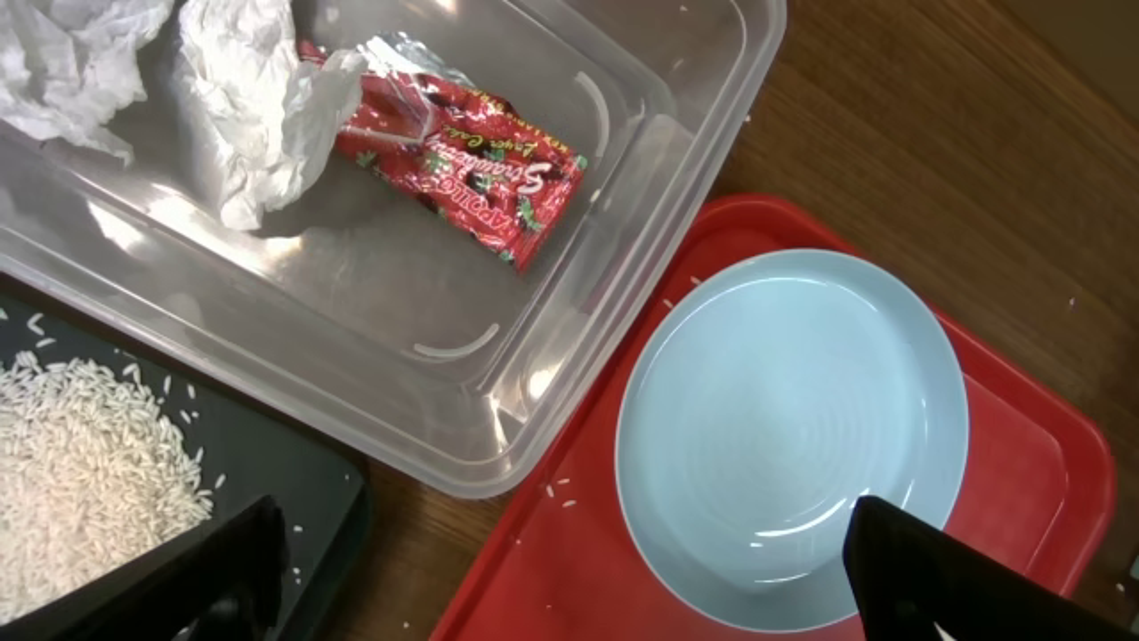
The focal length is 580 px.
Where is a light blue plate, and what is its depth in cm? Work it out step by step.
Position in the image: (792, 408)
Edges: (653, 569), (922, 304)
Apparent span = sqrt((922 - 653)^2 + (569 - 304)^2) = 378 px
Real span: about 18.4 cm
Depth = focal length * real span / apparent span = 580 * 18.4 / 378 = 28.2 cm
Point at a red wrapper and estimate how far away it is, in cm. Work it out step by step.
Position in the image: (433, 134)
Edges: (363, 87), (559, 217)
Apparent span = sqrt((559 - 363)^2 + (217 - 87)^2) = 235 px
Real span: about 9.2 cm
Depth = focal length * real span / apparent span = 580 * 9.2 / 235 = 22.7 cm
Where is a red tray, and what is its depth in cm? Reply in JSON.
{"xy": [559, 584], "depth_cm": 27.7}
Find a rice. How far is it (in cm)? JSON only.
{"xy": [100, 478], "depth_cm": 23.8}
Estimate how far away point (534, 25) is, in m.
0.256
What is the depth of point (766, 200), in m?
0.272
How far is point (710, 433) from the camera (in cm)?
28.6
